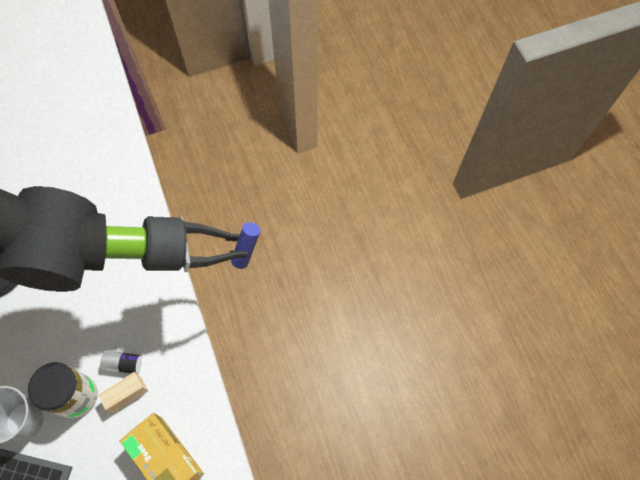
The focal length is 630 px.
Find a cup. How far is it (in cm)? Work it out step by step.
Pixel: (16, 416)
Edges: (22, 393), (22, 439)
Size in pixels = 439 - 393 = 46 px
True size ≈ 7.7 cm
Depth = focal length * true size / size in pixels = 630 * 7.7 / 46 = 105.5 cm
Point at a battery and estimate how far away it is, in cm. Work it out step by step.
Pixel: (120, 362)
Edges: (101, 359), (141, 364)
Size in pixels = sqrt((141 - 101)^2 + (364 - 359)^2) = 40 px
True size ≈ 6.6 cm
Depth = focal length * true size / size in pixels = 630 * 6.6 / 40 = 104.0 cm
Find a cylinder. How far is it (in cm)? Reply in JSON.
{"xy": [246, 244], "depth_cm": 94.7}
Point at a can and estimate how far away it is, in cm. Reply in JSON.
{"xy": [62, 390], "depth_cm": 96.4}
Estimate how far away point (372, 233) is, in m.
2.19
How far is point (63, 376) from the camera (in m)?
0.97
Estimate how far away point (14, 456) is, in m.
1.02
